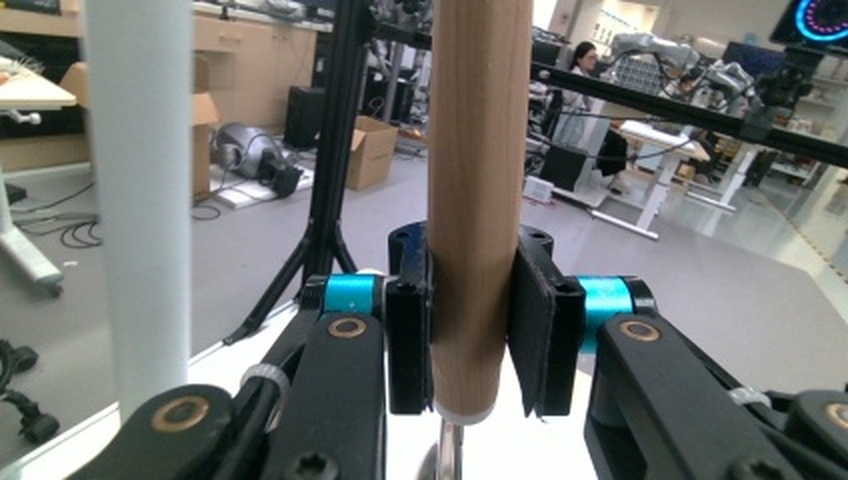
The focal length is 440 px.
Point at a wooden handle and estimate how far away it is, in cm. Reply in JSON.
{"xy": [481, 35], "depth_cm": 7.9}
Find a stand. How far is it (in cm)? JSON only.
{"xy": [323, 247], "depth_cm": 145.6}
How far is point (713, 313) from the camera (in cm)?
232.5
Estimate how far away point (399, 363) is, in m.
0.084
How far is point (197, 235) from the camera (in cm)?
187.3
